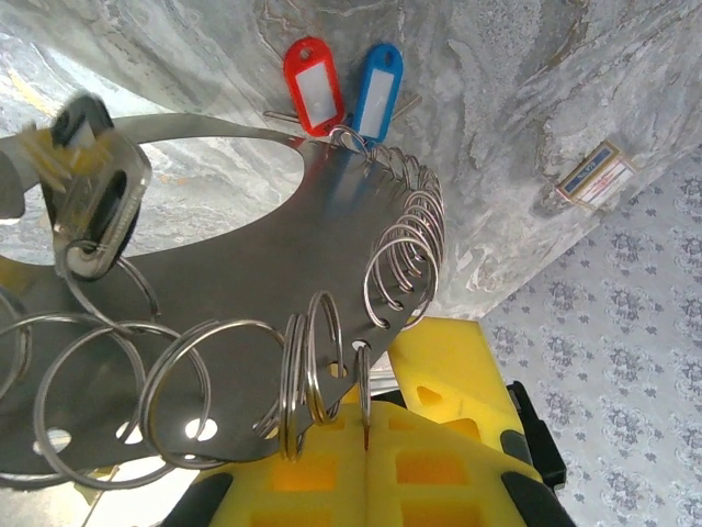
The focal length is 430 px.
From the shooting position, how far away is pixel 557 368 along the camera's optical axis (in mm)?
656

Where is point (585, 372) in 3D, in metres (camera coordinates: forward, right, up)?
(0.633, 0.339, -0.161)

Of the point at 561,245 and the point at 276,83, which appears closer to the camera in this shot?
the point at 276,83

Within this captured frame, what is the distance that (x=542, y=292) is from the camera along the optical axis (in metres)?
0.687

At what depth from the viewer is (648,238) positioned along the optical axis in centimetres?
61.8

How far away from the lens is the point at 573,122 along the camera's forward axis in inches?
13.05

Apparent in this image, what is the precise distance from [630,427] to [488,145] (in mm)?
514

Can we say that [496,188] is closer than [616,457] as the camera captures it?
Yes

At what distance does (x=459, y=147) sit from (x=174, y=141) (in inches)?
7.06

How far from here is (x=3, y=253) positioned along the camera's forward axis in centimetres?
17.9

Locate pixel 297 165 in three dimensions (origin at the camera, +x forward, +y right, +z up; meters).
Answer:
(0.224, -0.030, 0.051)

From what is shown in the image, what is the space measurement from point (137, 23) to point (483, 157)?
0.234 m

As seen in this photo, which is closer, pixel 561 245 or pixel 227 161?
pixel 227 161

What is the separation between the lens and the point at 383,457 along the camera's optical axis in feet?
0.221

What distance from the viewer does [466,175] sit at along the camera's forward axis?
31.4 cm

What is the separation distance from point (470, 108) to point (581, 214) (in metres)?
0.329

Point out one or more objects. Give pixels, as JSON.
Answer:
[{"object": "keyring", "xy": [321, 368]}]

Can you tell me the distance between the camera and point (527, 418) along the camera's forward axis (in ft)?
0.534
